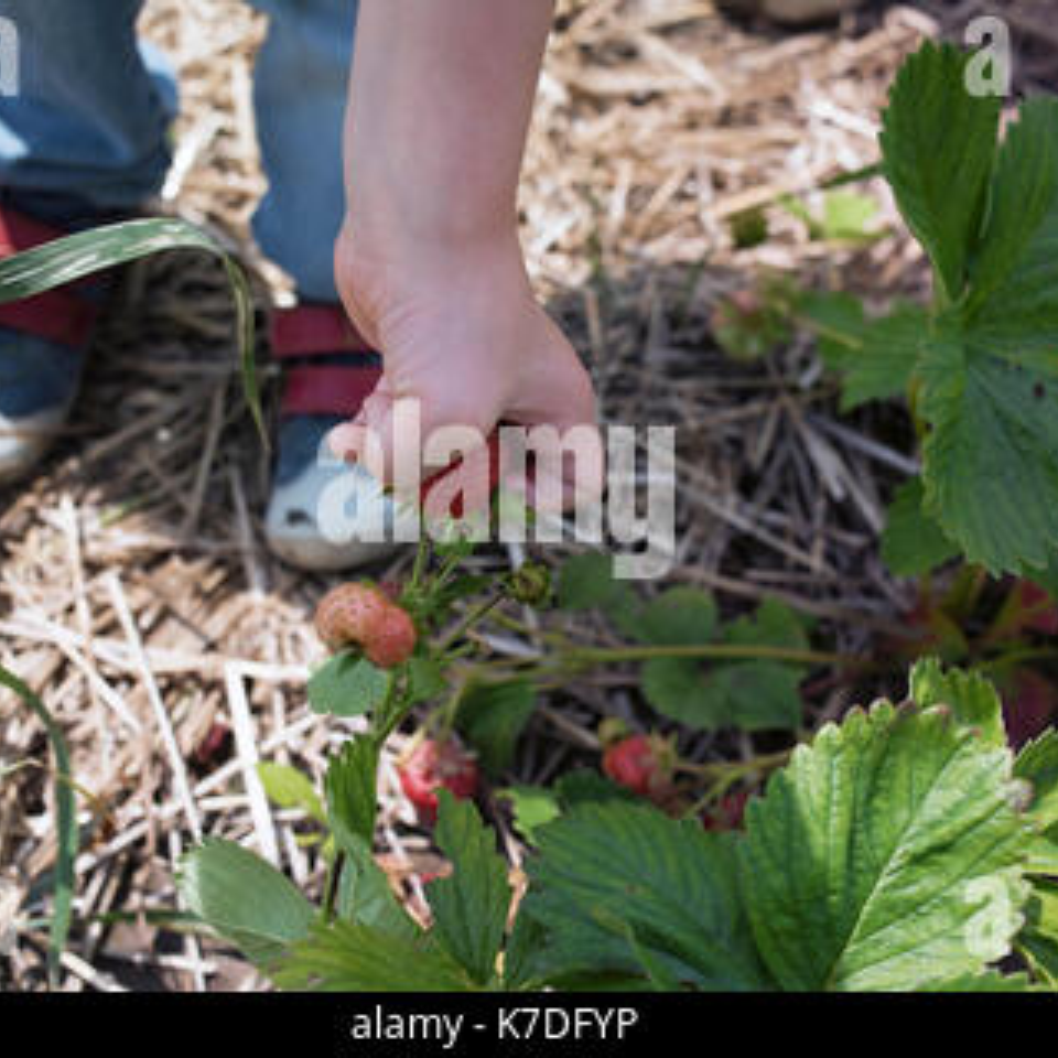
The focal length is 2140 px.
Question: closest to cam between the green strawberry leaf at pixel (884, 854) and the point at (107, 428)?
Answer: the green strawberry leaf at pixel (884, 854)

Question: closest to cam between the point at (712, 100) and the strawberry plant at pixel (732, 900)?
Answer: the strawberry plant at pixel (732, 900)

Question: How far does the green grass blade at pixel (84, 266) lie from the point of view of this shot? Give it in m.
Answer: 0.611 meters

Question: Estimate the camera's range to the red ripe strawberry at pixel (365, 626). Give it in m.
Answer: 0.573 meters

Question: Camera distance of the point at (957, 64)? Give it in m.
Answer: 0.644 meters

